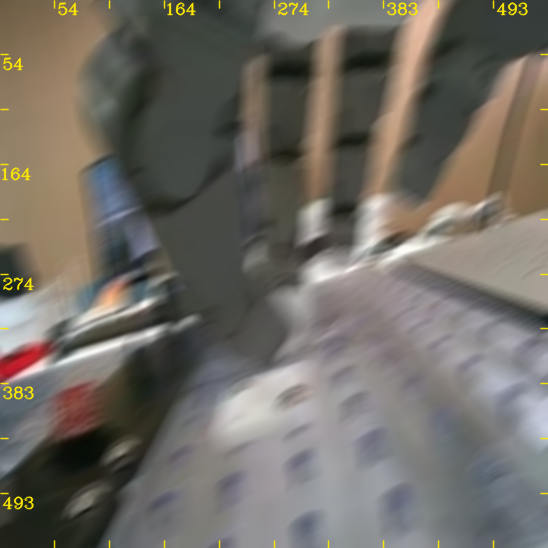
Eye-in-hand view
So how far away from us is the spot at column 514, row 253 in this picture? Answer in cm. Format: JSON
{"estimate_cm": 26.2}
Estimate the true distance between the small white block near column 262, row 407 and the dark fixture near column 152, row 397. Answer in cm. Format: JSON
{"estimate_cm": 8.0}
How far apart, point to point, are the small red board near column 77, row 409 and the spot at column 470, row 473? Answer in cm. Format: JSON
{"estimate_cm": 16.0}
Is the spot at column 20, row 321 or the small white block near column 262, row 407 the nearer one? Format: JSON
{"estimate": "small white block near column 262, row 407"}
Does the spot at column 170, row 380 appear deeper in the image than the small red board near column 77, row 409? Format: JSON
{"estimate": true}
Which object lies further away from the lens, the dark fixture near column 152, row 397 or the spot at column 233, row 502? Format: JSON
{"estimate": "dark fixture near column 152, row 397"}
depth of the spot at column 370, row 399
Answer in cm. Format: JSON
{"estimate_cm": 13.6}
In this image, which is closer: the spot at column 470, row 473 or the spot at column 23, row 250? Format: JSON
{"estimate": "spot at column 470, row 473"}
